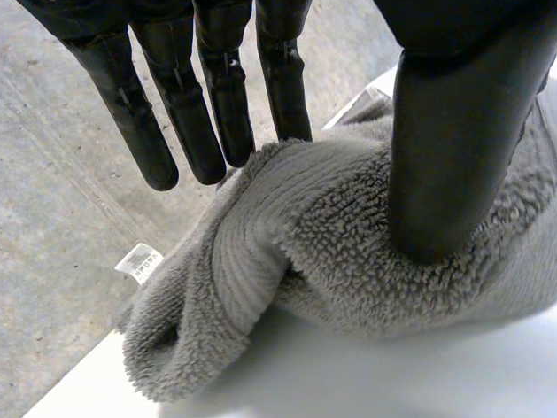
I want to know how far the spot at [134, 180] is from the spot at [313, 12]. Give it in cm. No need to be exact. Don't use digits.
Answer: fifty-seven centimetres
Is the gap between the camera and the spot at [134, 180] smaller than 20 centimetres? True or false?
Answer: false
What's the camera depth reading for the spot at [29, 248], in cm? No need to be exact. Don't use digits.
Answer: forty centimetres
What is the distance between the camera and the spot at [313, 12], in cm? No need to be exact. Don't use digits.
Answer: seventy-seven centimetres
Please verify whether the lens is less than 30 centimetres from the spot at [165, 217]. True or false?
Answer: false
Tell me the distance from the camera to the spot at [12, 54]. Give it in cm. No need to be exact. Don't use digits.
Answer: forty-three centimetres
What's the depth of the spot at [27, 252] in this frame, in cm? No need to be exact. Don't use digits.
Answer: thirty-nine centimetres
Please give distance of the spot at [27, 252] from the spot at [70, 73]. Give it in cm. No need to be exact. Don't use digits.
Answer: twenty-four centimetres
